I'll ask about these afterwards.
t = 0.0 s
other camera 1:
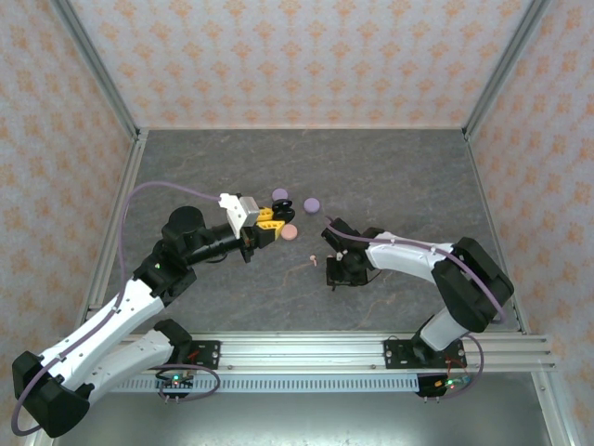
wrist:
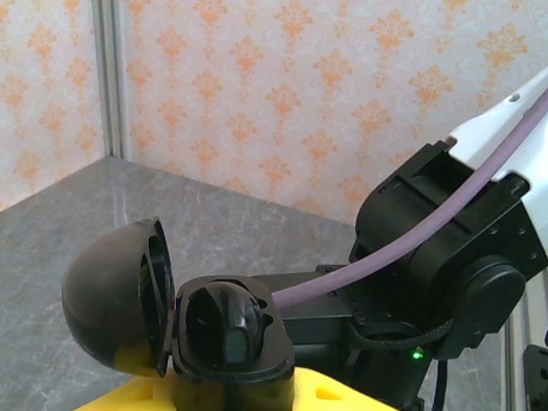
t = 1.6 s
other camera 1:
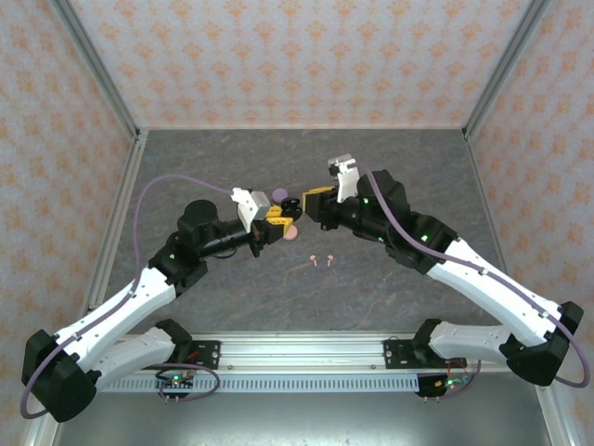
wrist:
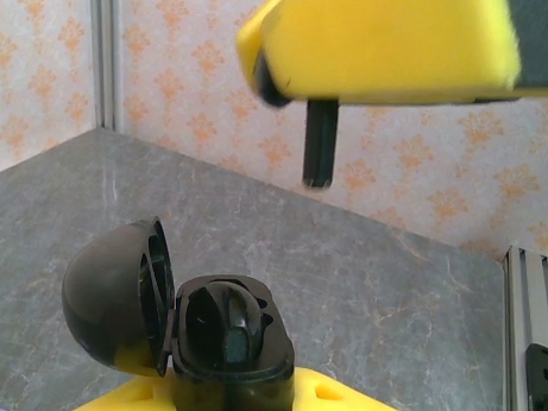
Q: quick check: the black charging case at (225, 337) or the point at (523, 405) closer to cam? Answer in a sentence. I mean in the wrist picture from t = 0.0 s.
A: The nearer one is the black charging case at (225, 337).
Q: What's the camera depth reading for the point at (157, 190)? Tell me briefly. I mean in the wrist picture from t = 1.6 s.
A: Roughly 69.0 cm from the viewpoint.
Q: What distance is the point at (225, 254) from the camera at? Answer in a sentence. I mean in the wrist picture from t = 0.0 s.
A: That's 64.9 cm.
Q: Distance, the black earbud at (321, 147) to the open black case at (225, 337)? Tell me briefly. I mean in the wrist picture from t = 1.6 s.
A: Estimated: 4.4 cm.
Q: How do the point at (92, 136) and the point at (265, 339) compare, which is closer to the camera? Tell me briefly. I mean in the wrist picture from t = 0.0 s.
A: Looks like the point at (265, 339).
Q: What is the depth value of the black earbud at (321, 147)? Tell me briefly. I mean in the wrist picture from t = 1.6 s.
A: Around 9.4 cm.
